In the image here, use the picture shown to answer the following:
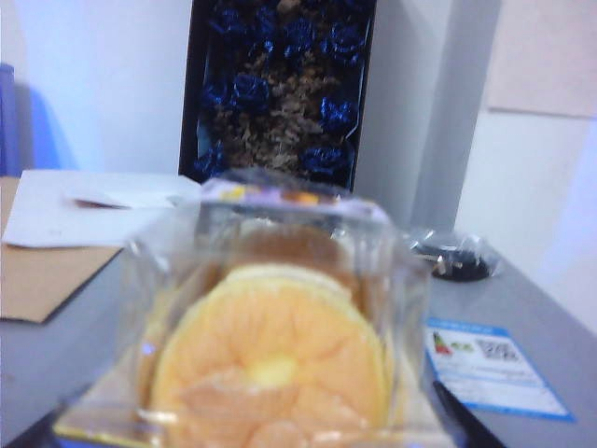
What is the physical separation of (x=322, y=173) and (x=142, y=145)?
0.312 metres

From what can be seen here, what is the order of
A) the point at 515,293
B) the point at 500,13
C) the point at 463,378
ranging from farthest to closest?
1. the point at 500,13
2. the point at 515,293
3. the point at 463,378

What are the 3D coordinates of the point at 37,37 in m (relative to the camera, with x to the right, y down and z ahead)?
(-0.388, -0.269, 0.618)

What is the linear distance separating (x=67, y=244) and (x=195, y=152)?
0.297 metres

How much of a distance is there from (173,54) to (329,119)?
265 mm

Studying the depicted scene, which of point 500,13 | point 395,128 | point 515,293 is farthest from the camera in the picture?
point 395,128

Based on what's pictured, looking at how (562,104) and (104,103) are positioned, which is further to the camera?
(104,103)

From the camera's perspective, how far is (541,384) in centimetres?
16.5

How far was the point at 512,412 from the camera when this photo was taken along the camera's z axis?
0.147 metres

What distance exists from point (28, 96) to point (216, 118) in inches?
13.16

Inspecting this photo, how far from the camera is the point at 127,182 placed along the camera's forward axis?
0.396 m

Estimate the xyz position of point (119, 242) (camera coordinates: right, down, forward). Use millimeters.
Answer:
(-108, 12, 250)

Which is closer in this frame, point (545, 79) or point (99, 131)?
point (545, 79)

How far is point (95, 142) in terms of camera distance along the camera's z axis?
65.6cm

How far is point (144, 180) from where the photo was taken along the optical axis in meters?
0.409

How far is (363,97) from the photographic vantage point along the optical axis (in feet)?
1.703

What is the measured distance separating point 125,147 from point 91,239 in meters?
0.453

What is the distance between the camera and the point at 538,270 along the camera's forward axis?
47.7cm

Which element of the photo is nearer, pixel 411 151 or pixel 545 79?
pixel 545 79

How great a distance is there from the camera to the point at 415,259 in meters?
0.255

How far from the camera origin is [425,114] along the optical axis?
0.621 meters

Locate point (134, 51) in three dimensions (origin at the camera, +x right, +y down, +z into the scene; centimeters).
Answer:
(-24.5, -24.8, 61.9)

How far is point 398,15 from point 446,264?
1.497 ft
